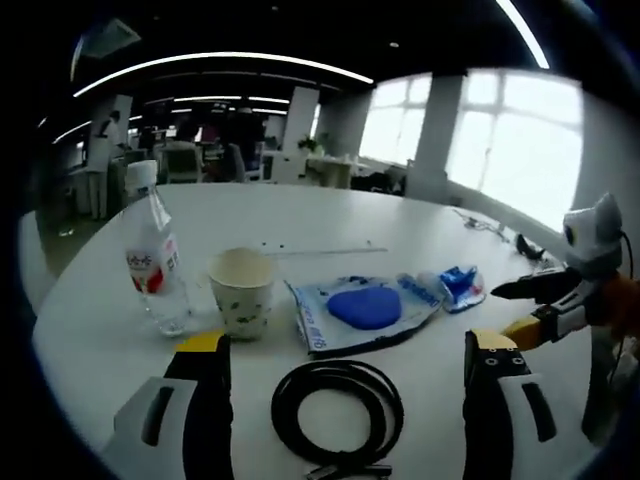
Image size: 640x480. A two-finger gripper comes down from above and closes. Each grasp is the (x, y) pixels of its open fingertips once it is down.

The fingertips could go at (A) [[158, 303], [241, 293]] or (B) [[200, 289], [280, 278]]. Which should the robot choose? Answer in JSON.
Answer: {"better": "B", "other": "blocked"}

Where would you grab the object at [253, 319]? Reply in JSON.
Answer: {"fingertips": [[200, 292], [284, 286]]}

